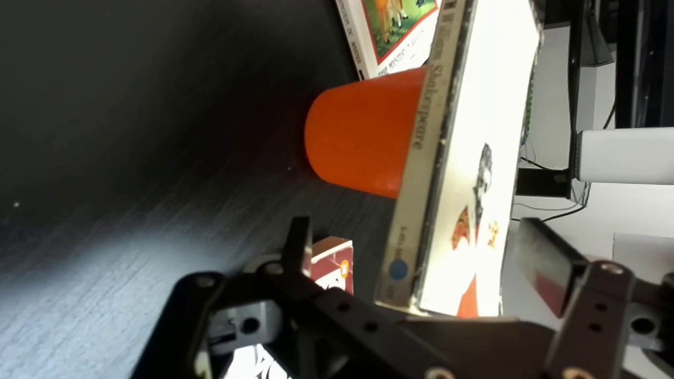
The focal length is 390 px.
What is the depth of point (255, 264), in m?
0.196
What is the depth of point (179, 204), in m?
0.159
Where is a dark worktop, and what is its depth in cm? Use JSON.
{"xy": [158, 105], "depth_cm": 14.8}
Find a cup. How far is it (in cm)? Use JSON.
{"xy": [363, 137], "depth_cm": 19.5}
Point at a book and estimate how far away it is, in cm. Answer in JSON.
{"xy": [465, 158], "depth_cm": 14.8}
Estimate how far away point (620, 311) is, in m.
0.089
